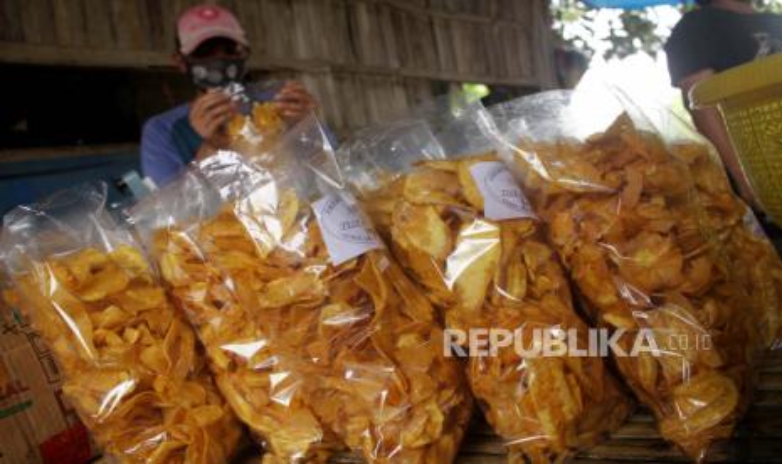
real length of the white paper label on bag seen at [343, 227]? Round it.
0.1 meters
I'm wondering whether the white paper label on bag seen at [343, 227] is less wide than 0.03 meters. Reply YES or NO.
NO
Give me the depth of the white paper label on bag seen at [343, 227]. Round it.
1.5 meters
